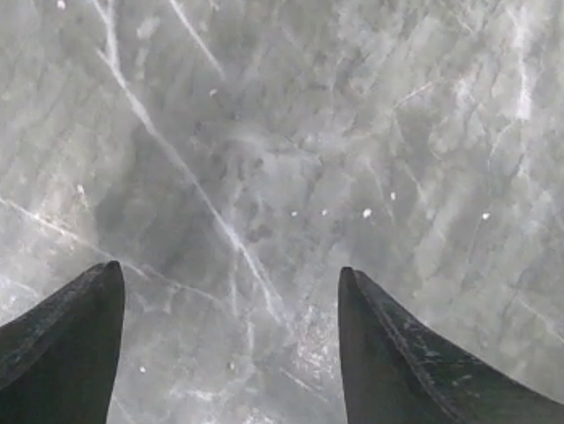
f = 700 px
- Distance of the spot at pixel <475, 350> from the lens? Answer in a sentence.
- That's 260 mm.
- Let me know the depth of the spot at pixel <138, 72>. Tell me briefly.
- Somewhere near 233 mm.
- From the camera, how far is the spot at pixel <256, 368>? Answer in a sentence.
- I'd estimate 246 mm.
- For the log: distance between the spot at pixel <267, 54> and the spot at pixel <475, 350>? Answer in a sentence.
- My estimate is 131 mm.
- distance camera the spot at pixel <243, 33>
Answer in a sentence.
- Its depth is about 238 mm.
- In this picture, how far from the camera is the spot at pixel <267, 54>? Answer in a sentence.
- It's roughly 240 mm from the lens.
